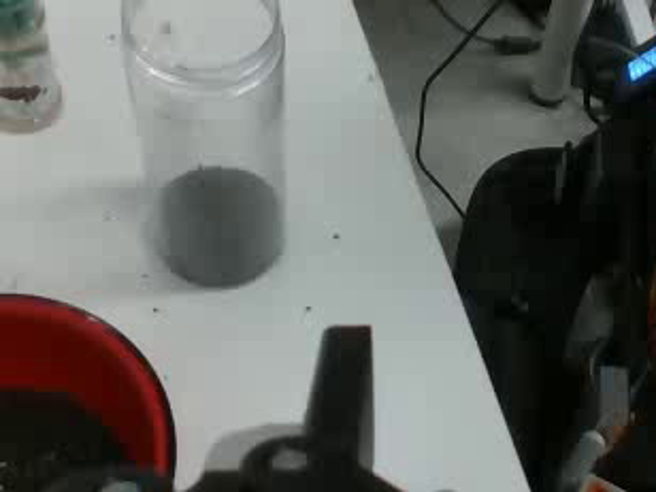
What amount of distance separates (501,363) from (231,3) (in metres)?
0.607

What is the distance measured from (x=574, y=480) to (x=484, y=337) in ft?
0.588

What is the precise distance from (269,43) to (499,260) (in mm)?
650

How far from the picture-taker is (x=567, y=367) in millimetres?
1062

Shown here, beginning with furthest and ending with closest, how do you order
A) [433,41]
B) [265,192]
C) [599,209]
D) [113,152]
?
1. [433,41]
2. [599,209]
3. [113,152]
4. [265,192]

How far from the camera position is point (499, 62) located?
142.0 cm

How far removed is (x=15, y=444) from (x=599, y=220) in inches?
23.12

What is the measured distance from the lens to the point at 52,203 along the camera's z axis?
2.212 feet

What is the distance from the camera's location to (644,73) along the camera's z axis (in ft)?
3.341

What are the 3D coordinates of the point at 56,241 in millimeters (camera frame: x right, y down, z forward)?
(-135, -2, 664)

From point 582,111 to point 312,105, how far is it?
29.26 inches

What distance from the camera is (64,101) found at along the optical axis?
706mm

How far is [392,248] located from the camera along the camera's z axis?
66.7cm

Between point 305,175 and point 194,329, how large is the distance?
0.105m

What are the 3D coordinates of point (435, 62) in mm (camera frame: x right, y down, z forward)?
(118, -203, 1413)

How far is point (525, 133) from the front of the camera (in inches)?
54.16

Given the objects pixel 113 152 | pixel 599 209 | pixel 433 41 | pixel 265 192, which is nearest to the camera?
pixel 265 192

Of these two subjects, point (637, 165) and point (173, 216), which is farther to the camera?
point (637, 165)

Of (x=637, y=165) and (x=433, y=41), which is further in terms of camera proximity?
(x=433, y=41)

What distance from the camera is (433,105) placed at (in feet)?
4.566

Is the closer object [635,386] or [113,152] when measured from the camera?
[113,152]

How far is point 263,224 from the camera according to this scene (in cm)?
61.6

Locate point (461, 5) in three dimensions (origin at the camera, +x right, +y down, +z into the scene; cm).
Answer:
(15.1, -27.5, 145.2)
